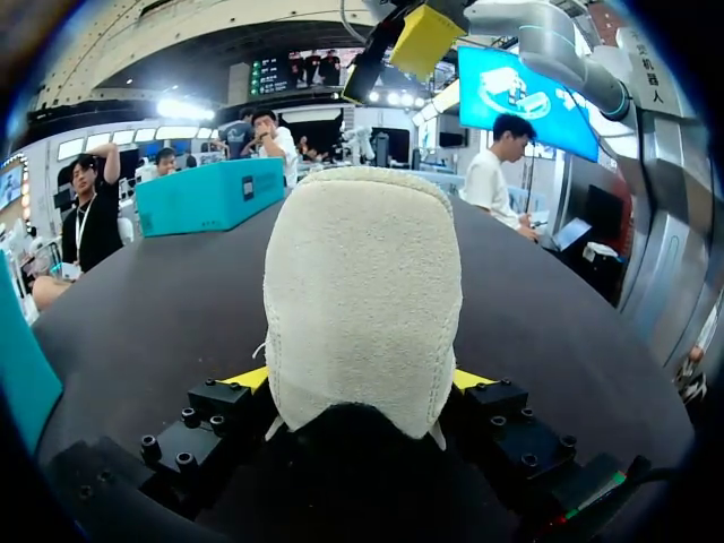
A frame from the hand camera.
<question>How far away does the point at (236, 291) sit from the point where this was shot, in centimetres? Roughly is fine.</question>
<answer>I'd say 23 cm.</answer>
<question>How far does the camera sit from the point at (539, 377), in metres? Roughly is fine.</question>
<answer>Maybe 0.13 m.</answer>
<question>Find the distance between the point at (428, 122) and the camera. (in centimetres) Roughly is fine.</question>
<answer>Maybe 478 cm.</answer>
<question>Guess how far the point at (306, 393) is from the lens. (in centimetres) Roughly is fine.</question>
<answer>Its depth is about 7 cm.</answer>
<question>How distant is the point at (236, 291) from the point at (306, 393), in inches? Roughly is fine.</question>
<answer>Estimated: 8 in.</answer>
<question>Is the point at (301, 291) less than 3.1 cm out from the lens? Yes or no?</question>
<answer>no</answer>
